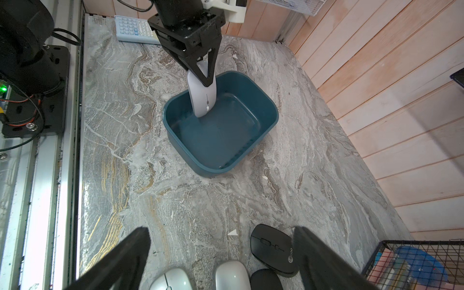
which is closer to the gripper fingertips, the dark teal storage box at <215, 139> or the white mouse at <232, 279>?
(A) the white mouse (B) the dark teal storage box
A
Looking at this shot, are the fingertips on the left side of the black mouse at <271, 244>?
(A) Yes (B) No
A
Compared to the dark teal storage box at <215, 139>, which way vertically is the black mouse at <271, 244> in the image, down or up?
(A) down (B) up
A
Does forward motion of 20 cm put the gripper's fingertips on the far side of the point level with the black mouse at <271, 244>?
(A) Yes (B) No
A
